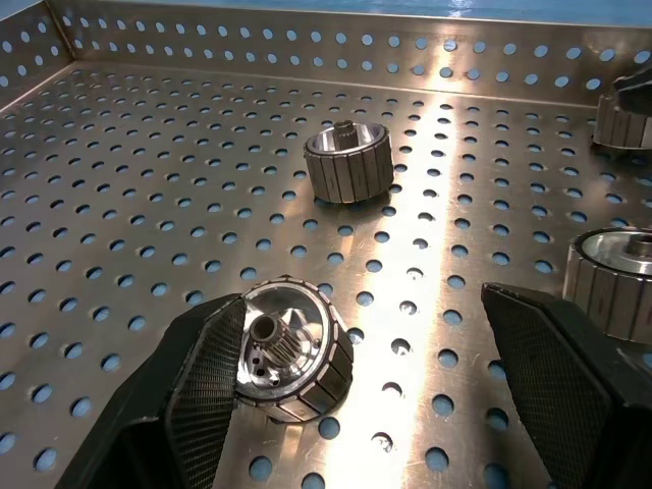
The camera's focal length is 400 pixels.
Am I right that the metal roller at pixel <349, 155> is wider than 3 inches? Return JSON.
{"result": false}

